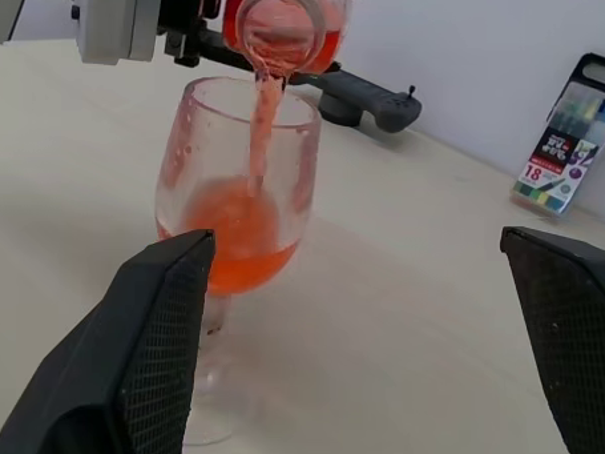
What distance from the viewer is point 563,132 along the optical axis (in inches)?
23.92

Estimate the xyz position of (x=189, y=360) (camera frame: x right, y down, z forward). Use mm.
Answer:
(-18, 21, 85)

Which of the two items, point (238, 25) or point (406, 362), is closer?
point (238, 25)

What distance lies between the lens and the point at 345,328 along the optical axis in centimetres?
36.6

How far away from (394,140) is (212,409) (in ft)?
1.696

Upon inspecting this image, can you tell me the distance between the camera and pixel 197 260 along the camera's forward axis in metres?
0.092

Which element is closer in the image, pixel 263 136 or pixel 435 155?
pixel 263 136

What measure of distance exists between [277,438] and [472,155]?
56.3 centimetres

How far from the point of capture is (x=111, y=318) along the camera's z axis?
6.8 centimetres

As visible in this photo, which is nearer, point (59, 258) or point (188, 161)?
point (188, 161)

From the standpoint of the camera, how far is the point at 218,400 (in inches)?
11.41

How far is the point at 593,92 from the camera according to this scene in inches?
23.80

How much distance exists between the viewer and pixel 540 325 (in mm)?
89

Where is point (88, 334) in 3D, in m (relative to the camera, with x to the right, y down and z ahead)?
(-0.027, 0.013, 0.066)

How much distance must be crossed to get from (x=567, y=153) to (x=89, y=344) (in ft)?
2.098

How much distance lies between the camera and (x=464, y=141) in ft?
2.409

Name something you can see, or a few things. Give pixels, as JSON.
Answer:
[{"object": "wine glass", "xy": [237, 238]}]

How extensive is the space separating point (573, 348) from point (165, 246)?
6.6 centimetres
